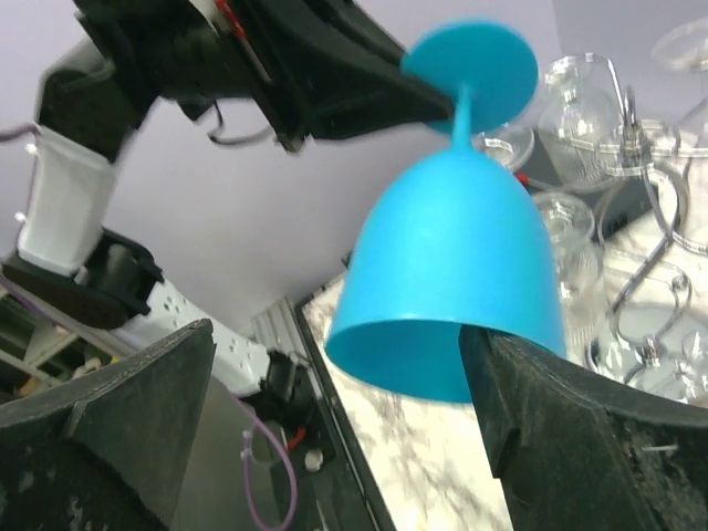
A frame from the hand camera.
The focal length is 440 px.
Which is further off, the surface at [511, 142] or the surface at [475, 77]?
the surface at [511, 142]
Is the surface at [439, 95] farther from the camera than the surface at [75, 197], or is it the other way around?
the surface at [75, 197]
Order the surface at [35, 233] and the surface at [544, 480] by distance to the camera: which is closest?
the surface at [544, 480]
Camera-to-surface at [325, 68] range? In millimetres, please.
approx. 236 millimetres
